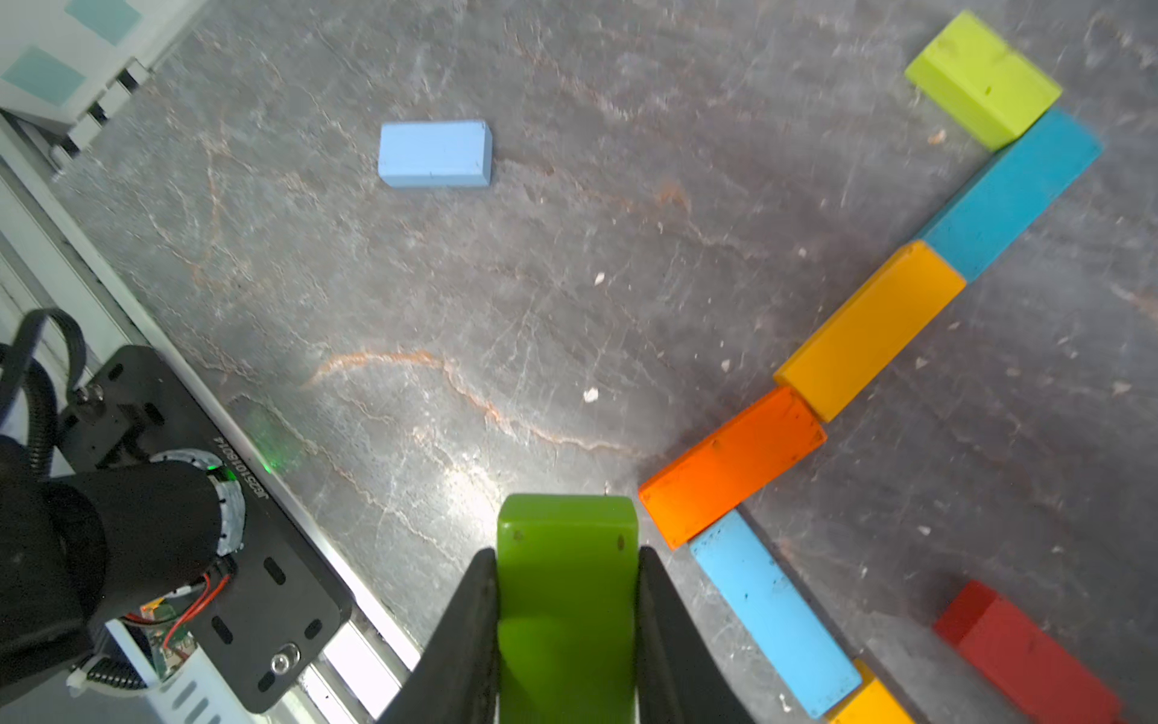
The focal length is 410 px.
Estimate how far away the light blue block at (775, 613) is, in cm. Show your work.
Physical span ≈ 2.9 cm
Edges: (750, 632), (801, 595)
Span in pixels = √((801 - 750)² + (632 - 595)²) = 63 px
Depth = focal length × physical span / span in pixels = 410 × 2.9 / 63 = 18.9 cm
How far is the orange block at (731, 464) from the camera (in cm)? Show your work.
Physical span ≈ 9.0 cm
Edges: (654, 520), (809, 408)
Span in pixels = √((809 - 654)² + (520 - 408)²) = 191 px
Depth = focal length × physical span / span in pixels = 410 × 9.0 / 191 = 19.3 cm
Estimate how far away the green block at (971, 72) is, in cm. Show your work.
Physical span ≈ 6.1 cm
Edges: (934, 39), (1031, 124)
Span in pixels = √((1031 - 934)² + (124 - 39)²) = 129 px
Depth = focal length × physical span / span in pixels = 410 × 6.1 / 129 = 19.4 cm
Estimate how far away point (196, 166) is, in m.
0.254
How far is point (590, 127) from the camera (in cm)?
23.2
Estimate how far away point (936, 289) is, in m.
0.193
